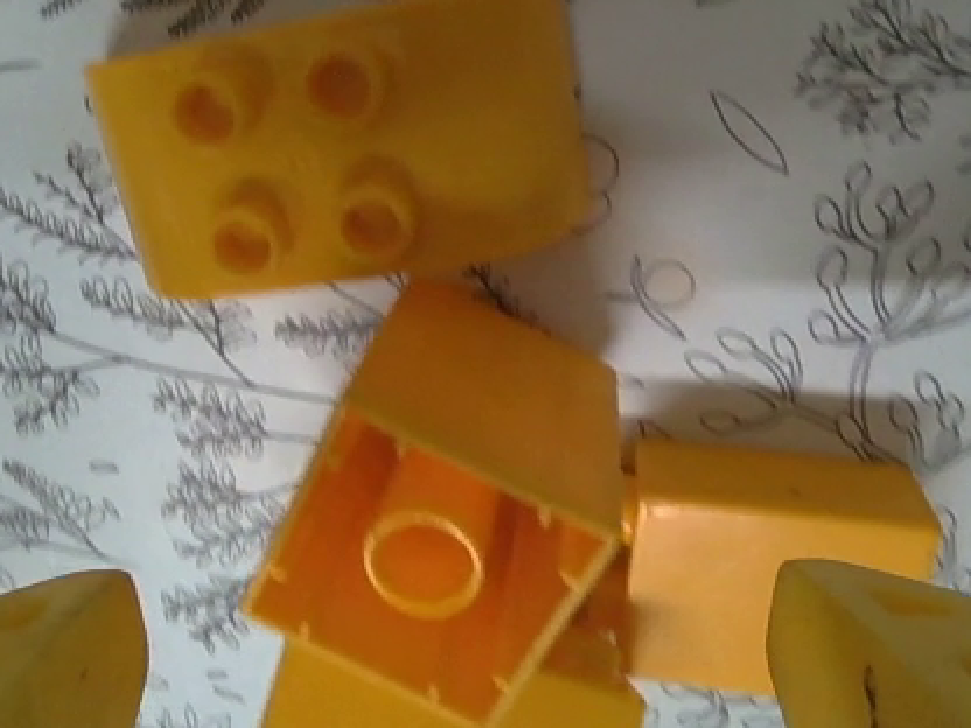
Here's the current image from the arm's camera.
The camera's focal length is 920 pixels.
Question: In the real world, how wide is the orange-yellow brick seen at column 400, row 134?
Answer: 3.0 cm

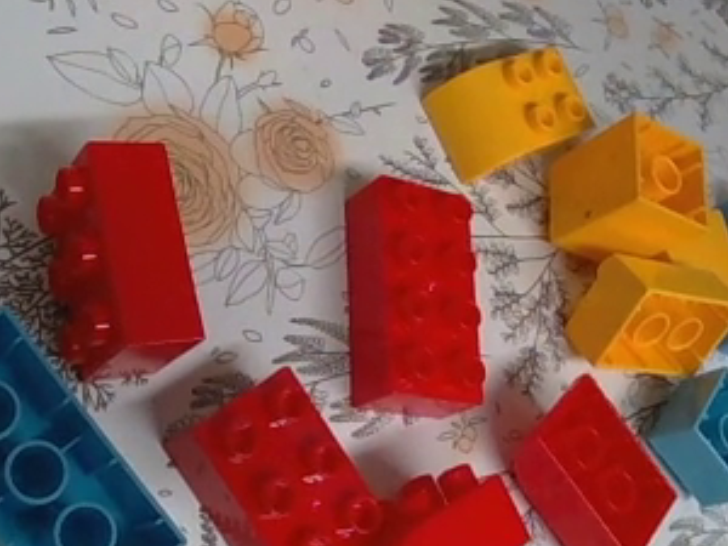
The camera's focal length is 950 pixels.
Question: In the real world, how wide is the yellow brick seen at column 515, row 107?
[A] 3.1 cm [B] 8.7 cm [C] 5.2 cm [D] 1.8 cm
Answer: [A]

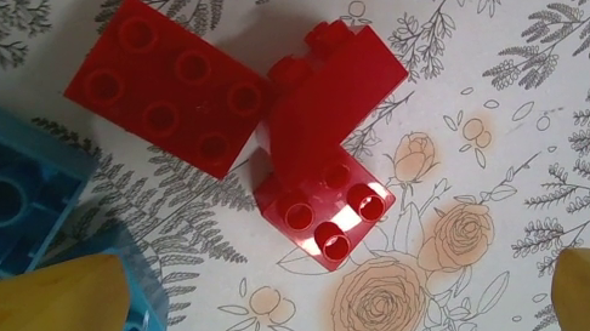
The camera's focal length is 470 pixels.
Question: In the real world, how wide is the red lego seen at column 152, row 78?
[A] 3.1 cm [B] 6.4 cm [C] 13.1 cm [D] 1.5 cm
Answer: [A]

